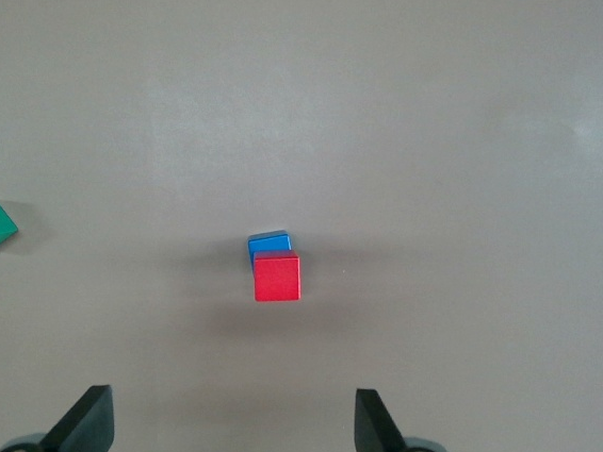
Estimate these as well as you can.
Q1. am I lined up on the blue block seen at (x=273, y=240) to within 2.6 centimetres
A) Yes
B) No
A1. B

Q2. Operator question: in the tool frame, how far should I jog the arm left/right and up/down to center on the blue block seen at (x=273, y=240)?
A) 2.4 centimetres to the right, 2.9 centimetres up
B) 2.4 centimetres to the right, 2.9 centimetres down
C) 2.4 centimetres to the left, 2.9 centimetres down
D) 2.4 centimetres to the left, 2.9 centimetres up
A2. A

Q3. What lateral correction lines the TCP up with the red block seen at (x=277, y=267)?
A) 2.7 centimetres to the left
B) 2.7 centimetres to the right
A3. B

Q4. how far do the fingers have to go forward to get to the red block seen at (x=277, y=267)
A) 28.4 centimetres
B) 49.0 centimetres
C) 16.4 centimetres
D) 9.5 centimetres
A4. A

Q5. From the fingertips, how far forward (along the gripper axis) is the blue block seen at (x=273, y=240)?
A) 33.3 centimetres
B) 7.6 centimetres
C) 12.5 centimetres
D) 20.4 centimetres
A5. A

